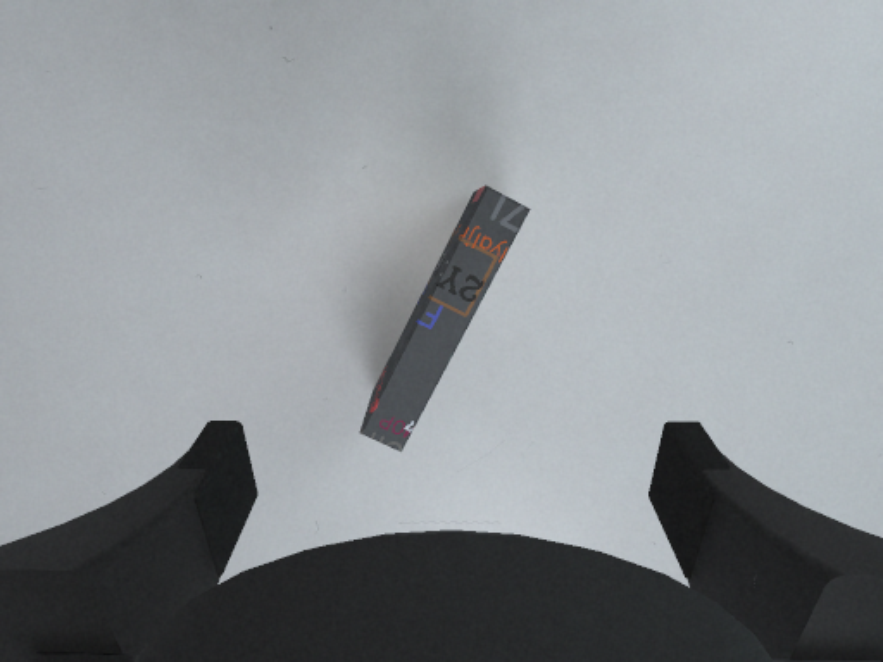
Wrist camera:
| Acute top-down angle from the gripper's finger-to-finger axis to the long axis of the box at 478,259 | 63 degrees |
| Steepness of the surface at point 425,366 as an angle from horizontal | 0 degrees |
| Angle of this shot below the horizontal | 78 degrees |
